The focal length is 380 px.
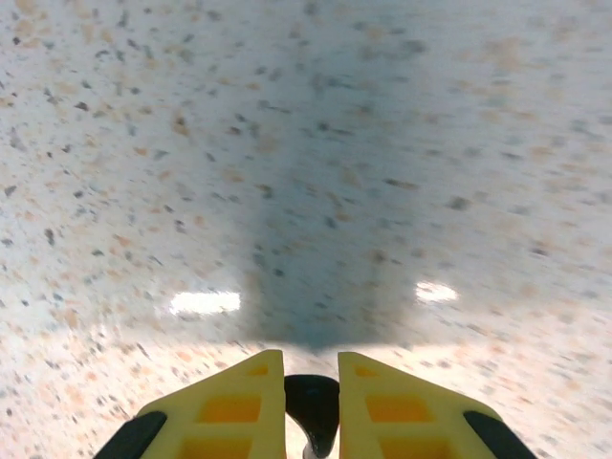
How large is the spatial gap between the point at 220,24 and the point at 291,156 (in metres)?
0.032

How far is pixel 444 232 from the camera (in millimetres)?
92

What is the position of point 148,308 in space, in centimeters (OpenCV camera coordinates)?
(-4.4, 2.1, 10.3)

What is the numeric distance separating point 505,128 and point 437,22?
0.090ft

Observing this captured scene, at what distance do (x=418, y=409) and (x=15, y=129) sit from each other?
109 mm

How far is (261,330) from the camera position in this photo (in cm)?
10.4

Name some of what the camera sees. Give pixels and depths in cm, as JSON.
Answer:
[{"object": "black earbud", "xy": [313, 406], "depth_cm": 9.1}]

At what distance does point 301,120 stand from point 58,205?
65mm

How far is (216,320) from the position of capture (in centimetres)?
10.3

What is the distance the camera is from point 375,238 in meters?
0.093

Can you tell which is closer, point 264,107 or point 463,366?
point 264,107

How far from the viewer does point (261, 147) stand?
0.286 feet

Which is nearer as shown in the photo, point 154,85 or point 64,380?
point 154,85

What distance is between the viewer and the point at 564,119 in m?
0.082

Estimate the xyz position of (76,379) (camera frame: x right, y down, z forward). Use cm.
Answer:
(-7.0, 4.4, 11.2)

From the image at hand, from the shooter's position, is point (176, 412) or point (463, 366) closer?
point (176, 412)

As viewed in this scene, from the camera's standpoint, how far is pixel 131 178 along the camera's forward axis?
91 millimetres

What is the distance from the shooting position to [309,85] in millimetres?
82
